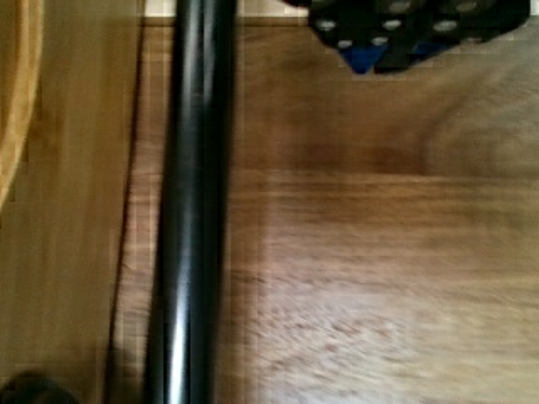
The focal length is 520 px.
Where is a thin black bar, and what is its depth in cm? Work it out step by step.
Position in the image: (179, 381)
Opposite edges: (162, 200), (225, 204)
Span in the image = sqrt((225 - 162)**2 + (204 - 200)**2) = 63 px
True span ~ 1.9 cm
Depth = focal length * true span / span in the image = 520 * 1.9 / 63 = 15.7 cm
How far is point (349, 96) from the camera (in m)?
0.231
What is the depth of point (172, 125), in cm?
16.4
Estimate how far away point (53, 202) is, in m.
0.172
